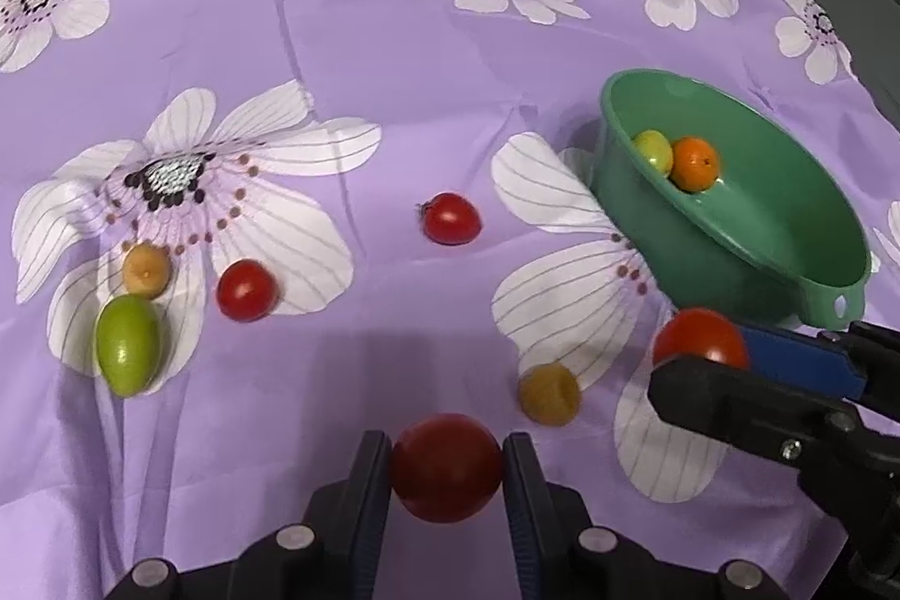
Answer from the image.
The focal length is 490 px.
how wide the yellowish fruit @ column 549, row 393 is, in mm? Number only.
28

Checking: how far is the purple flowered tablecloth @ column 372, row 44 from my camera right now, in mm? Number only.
376

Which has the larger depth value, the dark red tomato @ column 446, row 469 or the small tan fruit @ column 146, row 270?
small tan fruit

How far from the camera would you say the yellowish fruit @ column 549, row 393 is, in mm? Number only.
203

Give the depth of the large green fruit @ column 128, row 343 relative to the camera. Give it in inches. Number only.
6.7

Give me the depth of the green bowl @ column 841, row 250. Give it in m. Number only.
0.253

